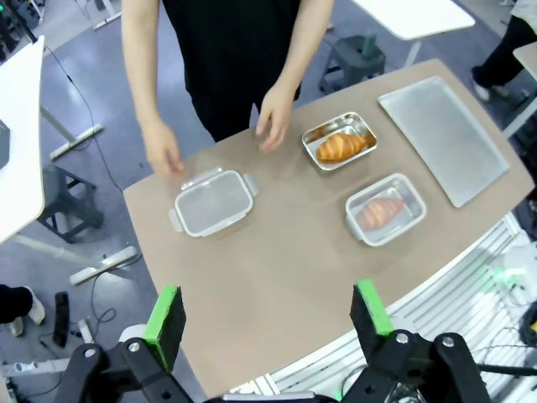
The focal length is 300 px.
Input: The lid less wide than 100 millimeters? True or false?
Output: false
Input: What's the distance from my viewpoint to the open container?
Output: 767 millimeters
Input: What's the as-the-crow-flies distance from the tray at (444, 135) to the lid at (211, 202)?
Output: 726 millimeters
Input: Along the viewing direction, how far away is the lid?
Output: 767 millimeters
